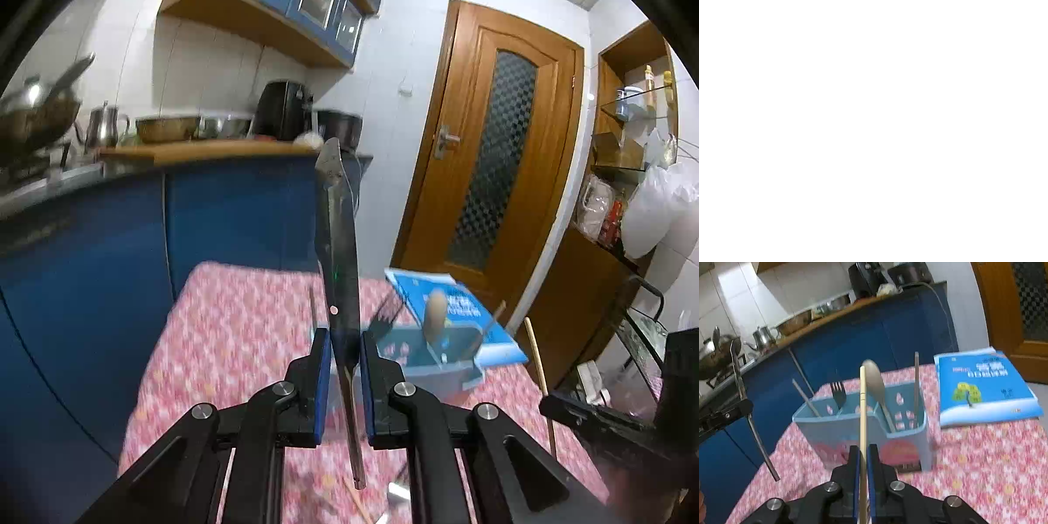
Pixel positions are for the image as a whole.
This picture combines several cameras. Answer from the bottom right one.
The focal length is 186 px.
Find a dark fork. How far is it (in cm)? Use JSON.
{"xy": [838, 393], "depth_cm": 28.3}
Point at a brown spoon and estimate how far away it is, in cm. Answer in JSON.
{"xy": [876, 380], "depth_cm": 24.7}
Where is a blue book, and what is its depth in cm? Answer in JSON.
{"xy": [987, 387], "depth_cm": 30.7}
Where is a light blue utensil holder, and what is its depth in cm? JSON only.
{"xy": [812, 435], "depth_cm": 26.8}
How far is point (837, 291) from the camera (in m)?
1.193
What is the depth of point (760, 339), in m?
0.910
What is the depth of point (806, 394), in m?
0.730
